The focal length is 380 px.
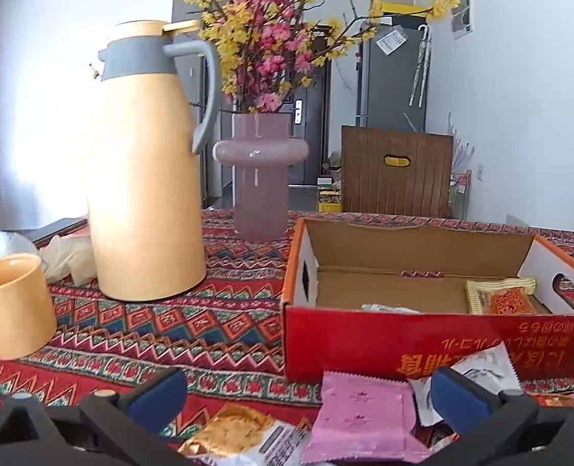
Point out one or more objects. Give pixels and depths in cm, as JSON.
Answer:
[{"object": "thermos jug", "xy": [146, 180], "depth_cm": 37.7}, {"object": "mug", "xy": [2, 308], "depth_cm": 27.3}]

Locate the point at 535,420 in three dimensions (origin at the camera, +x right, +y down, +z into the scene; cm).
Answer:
(6.2, 4.6, 7.2)

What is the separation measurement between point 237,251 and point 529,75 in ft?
5.047

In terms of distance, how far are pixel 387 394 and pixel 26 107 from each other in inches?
142.00

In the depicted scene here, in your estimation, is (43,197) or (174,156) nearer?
(174,156)

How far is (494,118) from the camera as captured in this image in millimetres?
1718

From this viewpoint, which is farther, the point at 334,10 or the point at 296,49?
the point at 334,10

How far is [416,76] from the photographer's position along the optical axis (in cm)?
289.7

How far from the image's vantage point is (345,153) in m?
1.303

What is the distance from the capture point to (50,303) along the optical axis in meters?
0.339

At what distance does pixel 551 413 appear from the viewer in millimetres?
73

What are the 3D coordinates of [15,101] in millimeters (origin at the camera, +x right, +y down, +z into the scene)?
(-2426, -1250, 2649)

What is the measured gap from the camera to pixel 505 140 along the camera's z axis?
1606 millimetres

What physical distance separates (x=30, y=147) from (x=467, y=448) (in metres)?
3.659

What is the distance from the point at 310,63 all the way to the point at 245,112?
0.123 m

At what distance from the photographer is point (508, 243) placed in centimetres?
45.4

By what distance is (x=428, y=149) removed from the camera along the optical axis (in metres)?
1.253

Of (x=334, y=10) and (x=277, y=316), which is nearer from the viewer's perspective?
(x=277, y=316)
